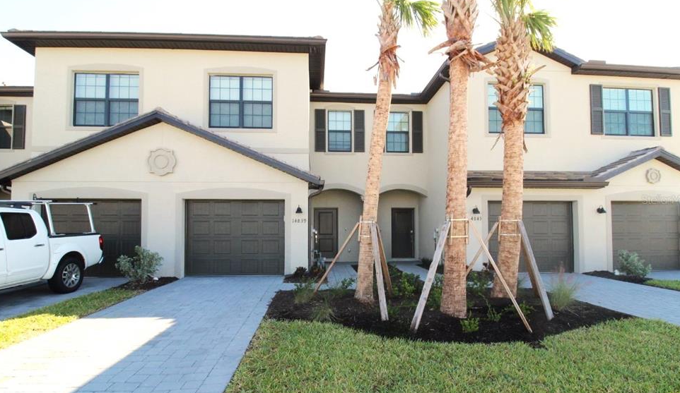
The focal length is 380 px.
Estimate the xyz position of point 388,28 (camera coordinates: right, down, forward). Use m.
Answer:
(0.96, -3.36, 7.60)

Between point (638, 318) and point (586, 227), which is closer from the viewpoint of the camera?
point (638, 318)

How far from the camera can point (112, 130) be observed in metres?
10.6

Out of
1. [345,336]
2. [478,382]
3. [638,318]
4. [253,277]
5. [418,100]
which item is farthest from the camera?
[418,100]

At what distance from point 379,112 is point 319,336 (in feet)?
14.4

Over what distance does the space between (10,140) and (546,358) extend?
17.6 m

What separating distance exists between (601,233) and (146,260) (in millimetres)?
13915

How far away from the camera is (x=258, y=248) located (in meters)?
11.5

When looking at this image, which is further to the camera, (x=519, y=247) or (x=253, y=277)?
(x=253, y=277)

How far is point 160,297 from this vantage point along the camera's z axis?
845 cm

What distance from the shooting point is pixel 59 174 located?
10.9 meters

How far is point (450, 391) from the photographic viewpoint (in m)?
3.85

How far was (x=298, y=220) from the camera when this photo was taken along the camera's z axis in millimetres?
11406

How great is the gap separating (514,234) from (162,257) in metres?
8.99

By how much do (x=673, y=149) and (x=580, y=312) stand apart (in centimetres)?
1099

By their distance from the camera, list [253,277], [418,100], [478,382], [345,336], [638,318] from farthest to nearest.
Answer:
[418,100] → [253,277] → [638,318] → [345,336] → [478,382]

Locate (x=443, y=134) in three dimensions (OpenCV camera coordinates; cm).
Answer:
(360, -216, 1325)

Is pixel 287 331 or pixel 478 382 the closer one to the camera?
pixel 478 382

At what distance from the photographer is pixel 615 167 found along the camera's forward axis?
1247 cm

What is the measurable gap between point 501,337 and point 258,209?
793 centimetres

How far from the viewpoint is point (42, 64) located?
39.3 ft

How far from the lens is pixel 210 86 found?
41.2 feet

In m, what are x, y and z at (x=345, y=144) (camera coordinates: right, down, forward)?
(0.20, -2.03, 14.95)
